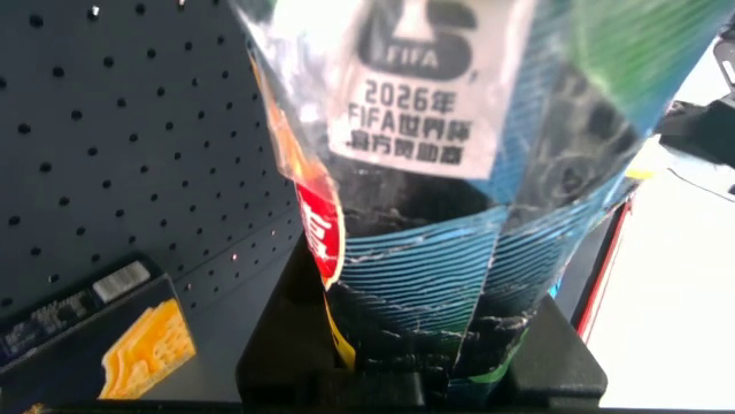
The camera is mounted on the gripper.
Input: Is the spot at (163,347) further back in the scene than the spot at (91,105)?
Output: yes
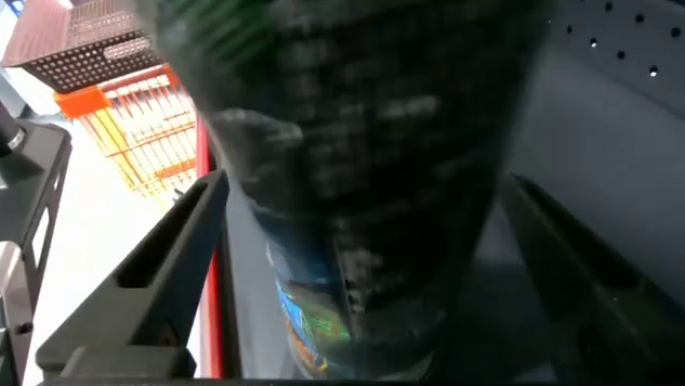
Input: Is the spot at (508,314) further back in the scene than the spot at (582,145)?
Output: no
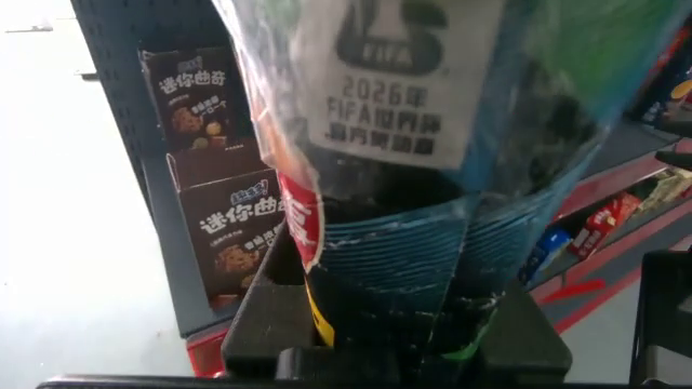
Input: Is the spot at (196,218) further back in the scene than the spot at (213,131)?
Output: no
